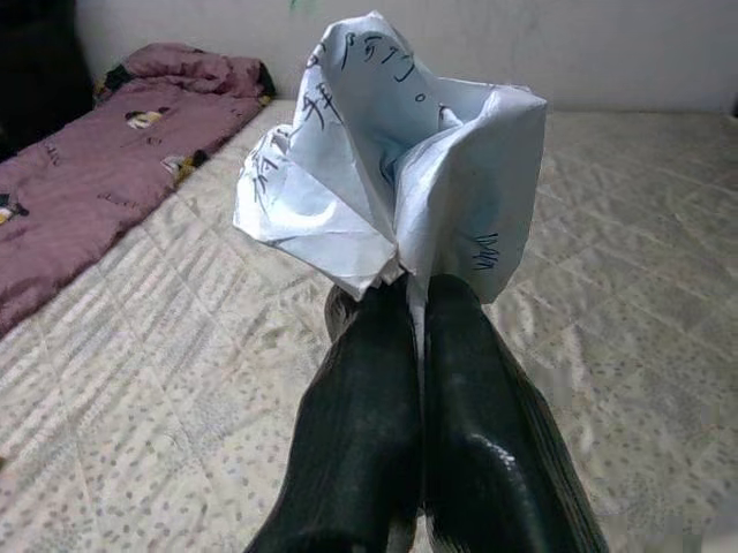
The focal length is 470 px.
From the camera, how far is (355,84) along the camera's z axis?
9.3 centimetres

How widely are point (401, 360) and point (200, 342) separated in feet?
1.973

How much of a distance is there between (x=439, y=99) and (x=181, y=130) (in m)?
1.151

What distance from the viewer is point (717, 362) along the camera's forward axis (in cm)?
57.7

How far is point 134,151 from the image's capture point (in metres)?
1.033

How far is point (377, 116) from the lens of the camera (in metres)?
0.097

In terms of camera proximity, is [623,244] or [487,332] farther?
[623,244]

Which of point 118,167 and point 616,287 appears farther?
point 118,167

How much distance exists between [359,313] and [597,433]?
519 millimetres

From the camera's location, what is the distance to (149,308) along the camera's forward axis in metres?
0.674

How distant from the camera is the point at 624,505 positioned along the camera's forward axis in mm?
440

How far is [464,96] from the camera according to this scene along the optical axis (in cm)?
9.8

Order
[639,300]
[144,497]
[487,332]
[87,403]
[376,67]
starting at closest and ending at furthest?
[487,332] < [376,67] < [144,497] < [87,403] < [639,300]

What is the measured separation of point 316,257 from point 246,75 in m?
1.327

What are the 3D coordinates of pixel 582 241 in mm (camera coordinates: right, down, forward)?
(358, -56, 783)

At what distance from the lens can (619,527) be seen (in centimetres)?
42.5

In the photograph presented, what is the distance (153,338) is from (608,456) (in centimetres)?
56.1

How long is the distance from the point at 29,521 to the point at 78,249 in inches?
17.67

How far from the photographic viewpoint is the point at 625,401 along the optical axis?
53.2cm

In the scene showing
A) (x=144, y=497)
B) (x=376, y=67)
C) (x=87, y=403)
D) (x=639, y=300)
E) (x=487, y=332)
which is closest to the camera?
(x=487, y=332)

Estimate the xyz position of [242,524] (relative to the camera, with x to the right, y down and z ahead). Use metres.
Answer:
(-0.116, 0.230, 0.432)

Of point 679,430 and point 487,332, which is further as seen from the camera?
point 679,430

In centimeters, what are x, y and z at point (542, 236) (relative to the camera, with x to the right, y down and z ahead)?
(29.4, -6.4, 79.3)
